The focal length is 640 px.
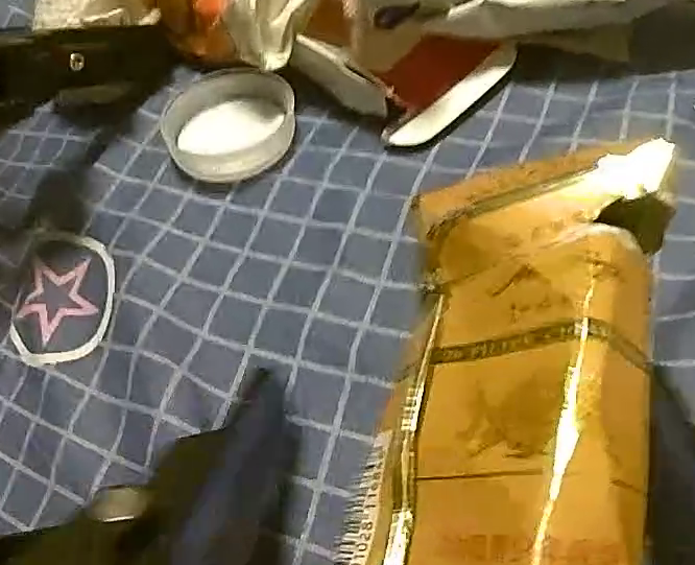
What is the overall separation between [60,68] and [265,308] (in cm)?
8.8

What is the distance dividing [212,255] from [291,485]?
0.204 feet

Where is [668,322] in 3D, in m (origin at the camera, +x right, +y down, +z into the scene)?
(0.068, 0.010, 0.125)

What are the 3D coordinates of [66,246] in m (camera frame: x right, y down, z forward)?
(-0.080, -0.008, 0.169)

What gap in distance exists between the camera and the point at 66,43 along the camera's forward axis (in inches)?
6.20

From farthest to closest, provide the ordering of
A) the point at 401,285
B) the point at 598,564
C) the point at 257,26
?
the point at 257,26 > the point at 401,285 > the point at 598,564

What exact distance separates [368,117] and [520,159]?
0.145 feet

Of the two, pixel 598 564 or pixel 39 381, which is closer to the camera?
pixel 598 564

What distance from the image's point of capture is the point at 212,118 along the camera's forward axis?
182mm

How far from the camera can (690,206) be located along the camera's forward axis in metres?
0.140

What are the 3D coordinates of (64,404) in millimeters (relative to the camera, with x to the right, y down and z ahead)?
(-69, 30, 143)

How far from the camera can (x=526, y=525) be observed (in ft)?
0.278

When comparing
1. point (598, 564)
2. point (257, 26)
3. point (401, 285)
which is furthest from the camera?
point (257, 26)

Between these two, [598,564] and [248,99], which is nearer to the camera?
[598,564]

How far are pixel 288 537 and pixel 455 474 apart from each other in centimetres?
4.3

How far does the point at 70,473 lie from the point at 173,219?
72 mm

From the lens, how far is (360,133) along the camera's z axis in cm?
17.3

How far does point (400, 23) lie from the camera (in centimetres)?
15.9

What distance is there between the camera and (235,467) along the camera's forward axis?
92mm

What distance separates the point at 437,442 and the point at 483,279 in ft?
0.096

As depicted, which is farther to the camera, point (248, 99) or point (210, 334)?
point (248, 99)

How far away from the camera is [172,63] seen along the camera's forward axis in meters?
0.202

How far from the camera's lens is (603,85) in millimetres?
167
